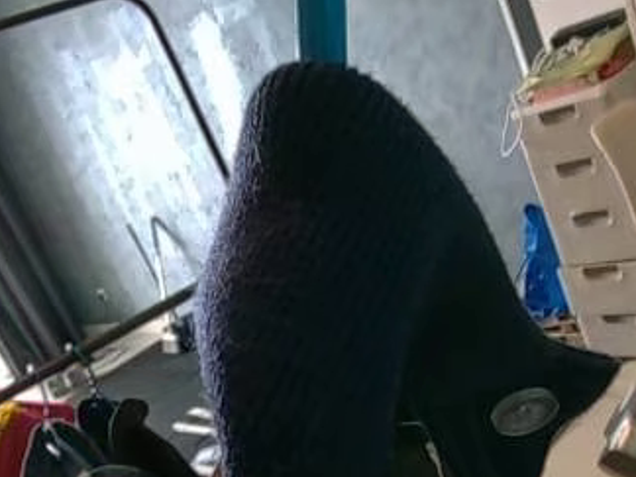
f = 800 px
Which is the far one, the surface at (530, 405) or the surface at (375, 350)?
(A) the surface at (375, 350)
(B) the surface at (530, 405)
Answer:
B
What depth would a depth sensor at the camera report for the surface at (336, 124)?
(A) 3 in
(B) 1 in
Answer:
A
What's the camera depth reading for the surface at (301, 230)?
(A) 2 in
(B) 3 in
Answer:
B
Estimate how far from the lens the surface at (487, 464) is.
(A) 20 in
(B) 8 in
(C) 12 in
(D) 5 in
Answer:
D
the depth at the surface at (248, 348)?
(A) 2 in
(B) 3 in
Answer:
B
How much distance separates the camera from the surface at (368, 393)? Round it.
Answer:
3 in
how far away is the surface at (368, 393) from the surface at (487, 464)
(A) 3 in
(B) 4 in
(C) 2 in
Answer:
C
